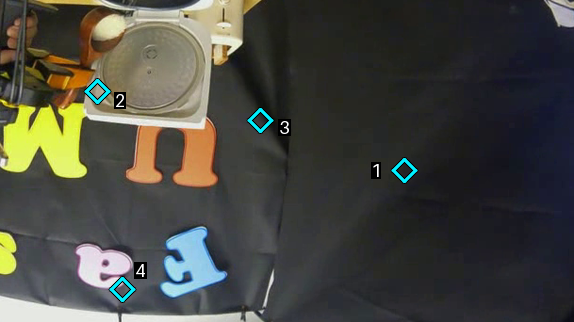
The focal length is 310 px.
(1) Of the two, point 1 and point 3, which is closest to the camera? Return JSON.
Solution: {"result": "point 1"}
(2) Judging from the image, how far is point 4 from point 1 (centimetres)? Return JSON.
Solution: {"result_cm": 106.4}
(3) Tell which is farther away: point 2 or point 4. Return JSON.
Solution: {"result": "point 4"}
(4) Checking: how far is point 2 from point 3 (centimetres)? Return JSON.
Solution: {"result_cm": 60.3}
